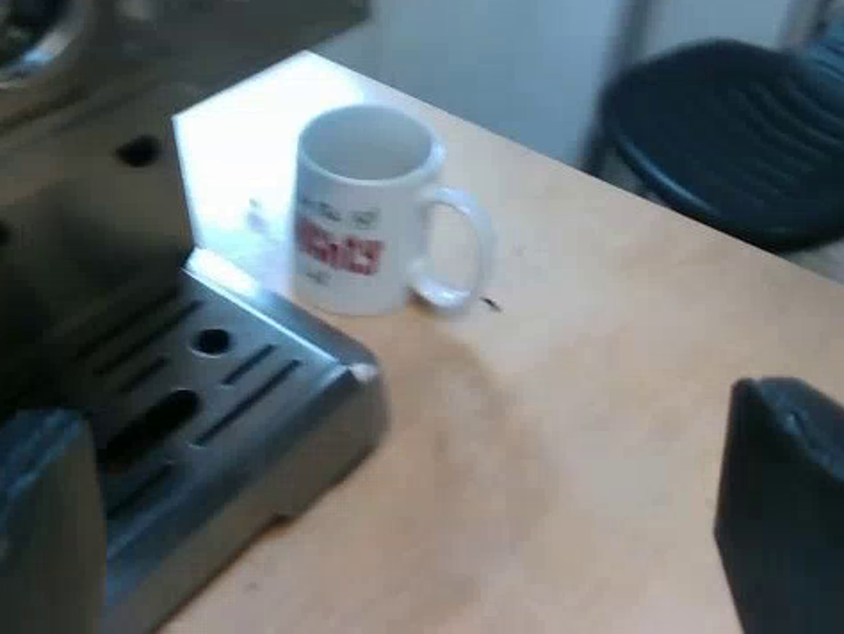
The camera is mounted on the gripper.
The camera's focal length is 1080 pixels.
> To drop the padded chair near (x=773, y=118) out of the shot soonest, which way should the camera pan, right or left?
left
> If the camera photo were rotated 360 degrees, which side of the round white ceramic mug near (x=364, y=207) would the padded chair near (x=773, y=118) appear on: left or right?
right
